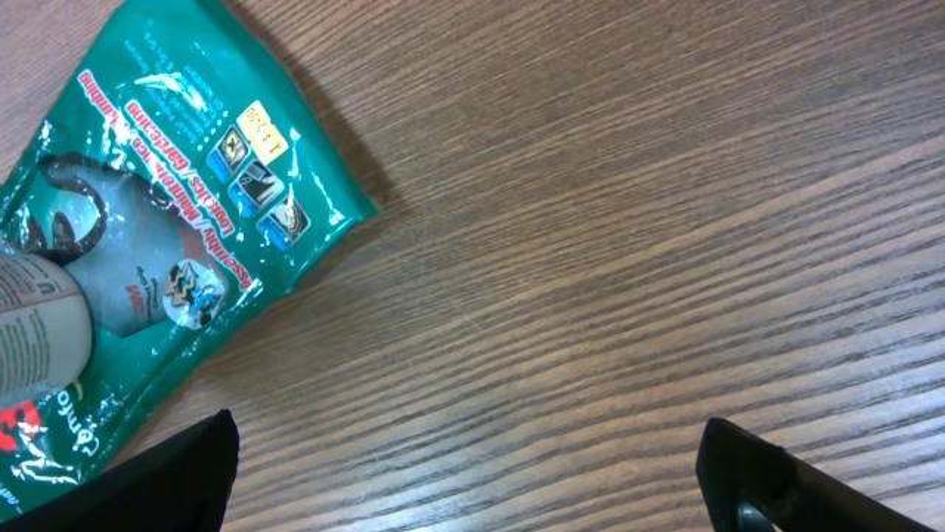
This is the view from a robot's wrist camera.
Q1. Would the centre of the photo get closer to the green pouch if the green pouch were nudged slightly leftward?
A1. no

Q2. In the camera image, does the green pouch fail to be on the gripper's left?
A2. no

